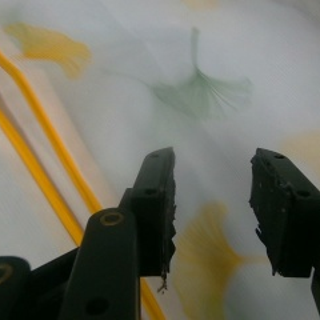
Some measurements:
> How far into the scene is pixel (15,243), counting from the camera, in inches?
5.5 in
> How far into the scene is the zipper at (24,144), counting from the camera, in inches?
6.1 in
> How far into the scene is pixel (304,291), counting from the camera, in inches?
5.3 in
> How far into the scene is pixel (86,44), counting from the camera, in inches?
6.9 in
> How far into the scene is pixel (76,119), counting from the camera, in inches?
6.3 in
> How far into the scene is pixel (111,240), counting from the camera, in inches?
2.6 in
